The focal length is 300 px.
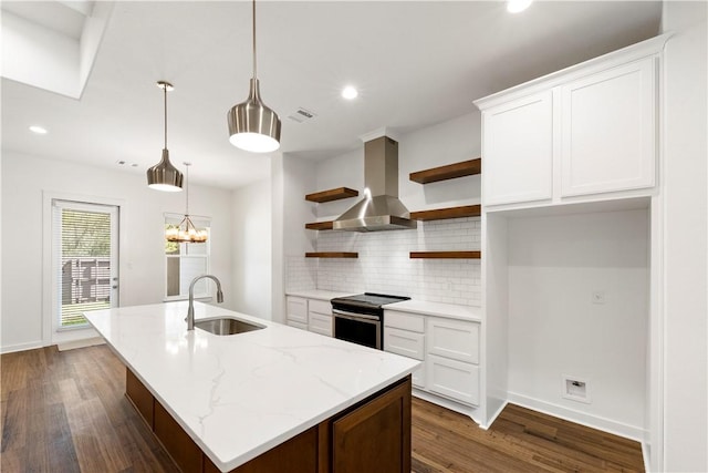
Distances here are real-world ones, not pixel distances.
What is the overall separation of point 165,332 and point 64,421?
1461 millimetres

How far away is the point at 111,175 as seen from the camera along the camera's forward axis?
4977 mm

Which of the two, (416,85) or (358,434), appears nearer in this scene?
(358,434)

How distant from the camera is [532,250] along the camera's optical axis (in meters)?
2.72

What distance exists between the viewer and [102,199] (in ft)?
16.0

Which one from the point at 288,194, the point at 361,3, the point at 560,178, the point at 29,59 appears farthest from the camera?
the point at 288,194

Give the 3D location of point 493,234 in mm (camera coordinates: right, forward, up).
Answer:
(1174, 2557, 19)

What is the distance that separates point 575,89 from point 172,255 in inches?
246

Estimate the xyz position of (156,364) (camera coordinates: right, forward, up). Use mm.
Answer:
(-955, 1474, -621)

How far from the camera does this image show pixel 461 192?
315cm

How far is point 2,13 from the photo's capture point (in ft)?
7.64

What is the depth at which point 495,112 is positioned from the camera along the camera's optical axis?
93.0 inches

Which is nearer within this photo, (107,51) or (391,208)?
(107,51)

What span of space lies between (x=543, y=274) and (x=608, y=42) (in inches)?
68.3

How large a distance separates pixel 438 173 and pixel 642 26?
1.62m

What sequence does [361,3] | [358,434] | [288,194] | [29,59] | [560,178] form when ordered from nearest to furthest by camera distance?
[358,434] → [361,3] → [560,178] → [29,59] → [288,194]

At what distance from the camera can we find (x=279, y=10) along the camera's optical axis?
5.81 ft

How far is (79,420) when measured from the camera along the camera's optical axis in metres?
2.50

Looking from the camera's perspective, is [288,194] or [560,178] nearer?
[560,178]

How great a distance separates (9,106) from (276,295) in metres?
3.27

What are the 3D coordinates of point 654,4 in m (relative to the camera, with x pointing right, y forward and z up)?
(1.69, 1.72, 1.30)

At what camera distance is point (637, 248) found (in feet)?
7.36

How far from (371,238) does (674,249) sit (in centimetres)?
278
